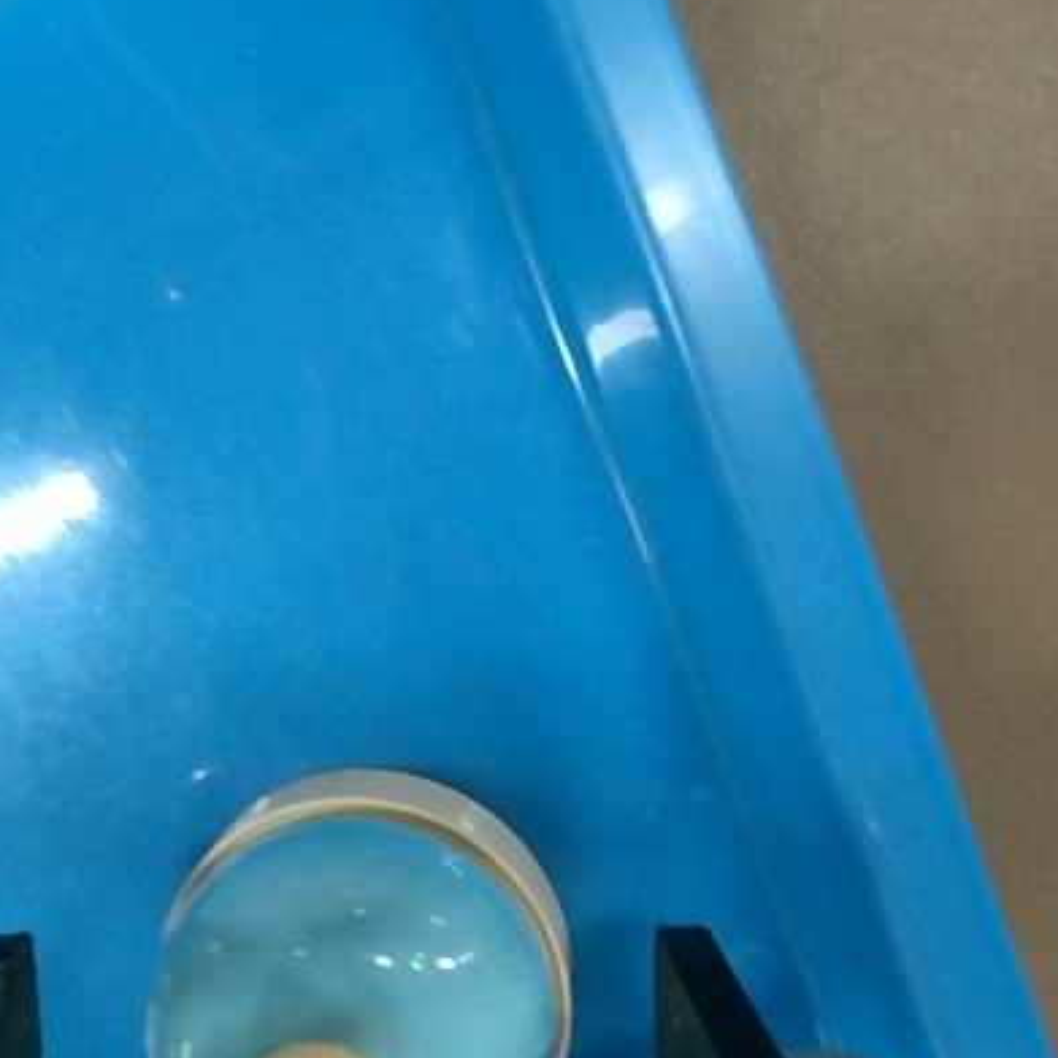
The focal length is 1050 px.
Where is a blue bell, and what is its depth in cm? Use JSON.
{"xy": [355, 999], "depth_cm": 13.0}
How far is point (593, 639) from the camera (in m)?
0.16
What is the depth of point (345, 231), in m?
0.16
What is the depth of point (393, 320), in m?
0.16
